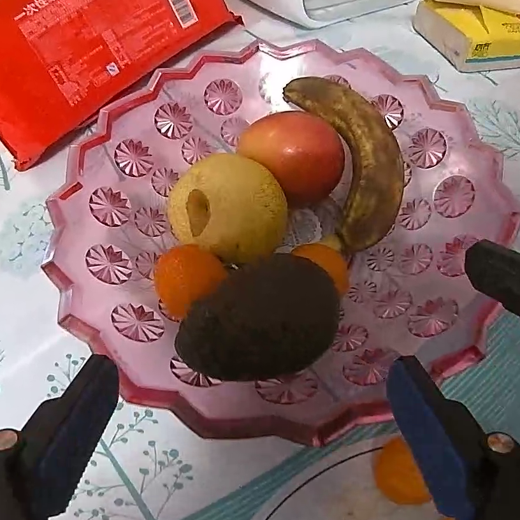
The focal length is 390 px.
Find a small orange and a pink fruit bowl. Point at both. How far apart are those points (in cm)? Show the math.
Small orange: at (188, 271), depth: about 19.2 cm
Pink fruit bowl: at (411, 301), depth: about 20.2 cm
Offset in the image plane: about 12.0 cm
Depth offset = 20.2 - 19.2 = 1.0 cm
Straight-line distance = sqrt(offset in the image plane^2 + depth offset^2) = sqrt(12.0^2 + 1.0^2) = 12.0 cm
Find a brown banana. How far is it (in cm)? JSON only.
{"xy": [369, 211], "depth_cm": 23.1}
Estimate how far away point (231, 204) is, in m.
0.207
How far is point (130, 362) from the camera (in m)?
0.166
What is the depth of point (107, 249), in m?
0.222
